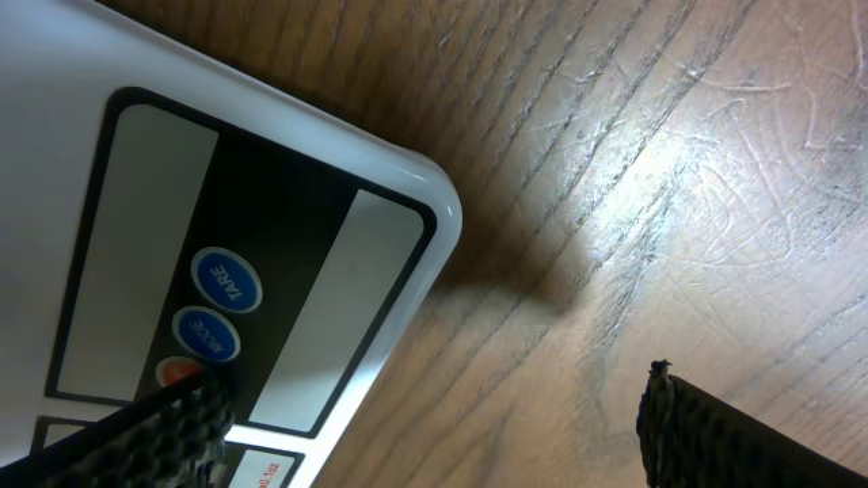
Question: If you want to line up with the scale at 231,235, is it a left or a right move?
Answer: Left.

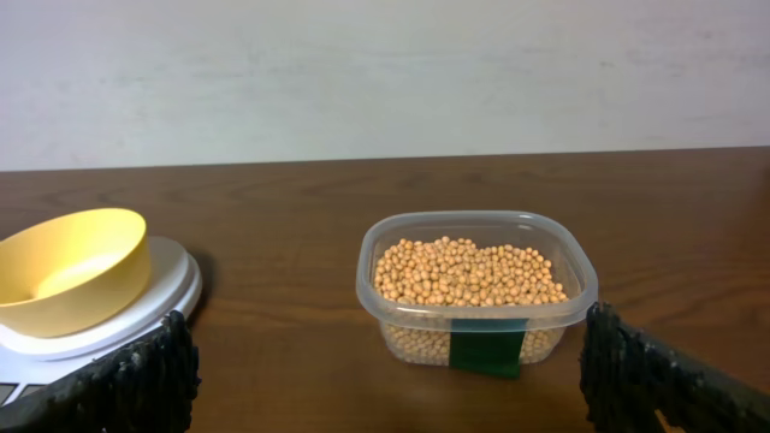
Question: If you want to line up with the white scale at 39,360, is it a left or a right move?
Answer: Left.

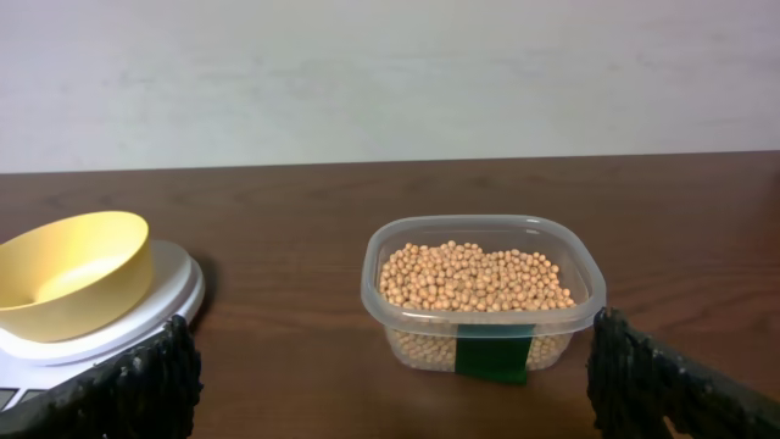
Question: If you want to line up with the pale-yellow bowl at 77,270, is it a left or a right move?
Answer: Left.

